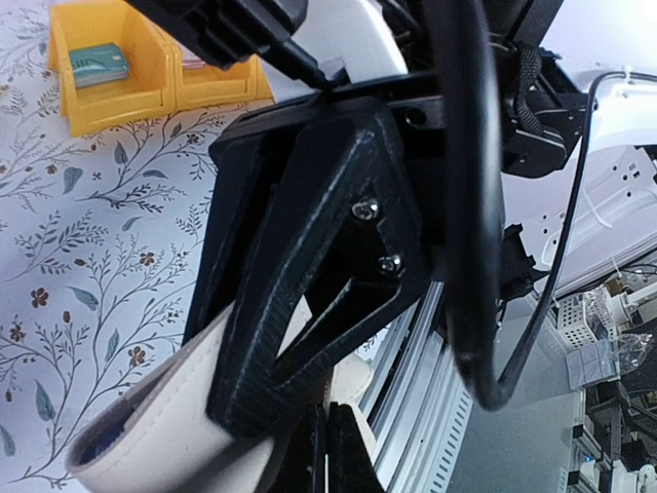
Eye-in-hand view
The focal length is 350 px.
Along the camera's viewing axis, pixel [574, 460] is 50.6 cm out.
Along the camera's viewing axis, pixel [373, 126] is 8.1 cm out.
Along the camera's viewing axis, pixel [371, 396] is 35.1 cm out.
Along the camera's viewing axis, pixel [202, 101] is 37.1 cm out.
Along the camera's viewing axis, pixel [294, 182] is 8.3 cm out.
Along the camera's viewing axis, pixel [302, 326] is 9.8 cm out.
